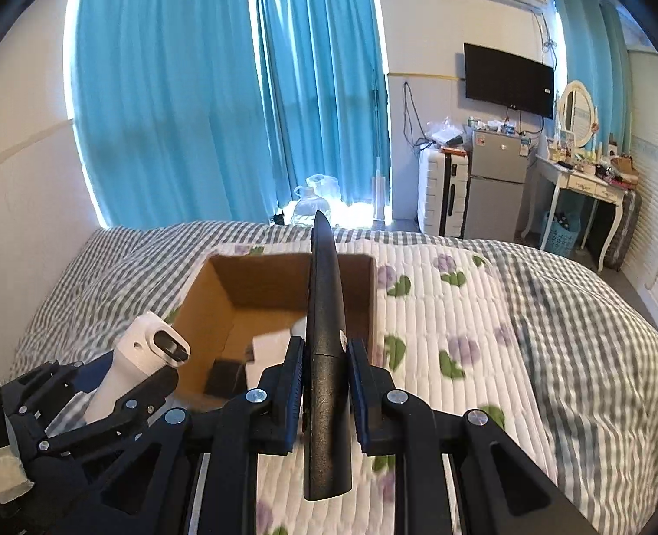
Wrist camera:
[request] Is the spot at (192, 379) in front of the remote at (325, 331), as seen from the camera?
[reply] no
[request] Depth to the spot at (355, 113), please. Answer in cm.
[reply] 181.0 cm
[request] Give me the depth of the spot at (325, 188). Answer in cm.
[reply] 193.5 cm
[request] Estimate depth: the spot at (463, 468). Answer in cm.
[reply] 4.9 cm
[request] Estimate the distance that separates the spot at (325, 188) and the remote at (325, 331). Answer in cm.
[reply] 192.1 cm
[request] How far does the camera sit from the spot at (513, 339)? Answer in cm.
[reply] 30.5 cm
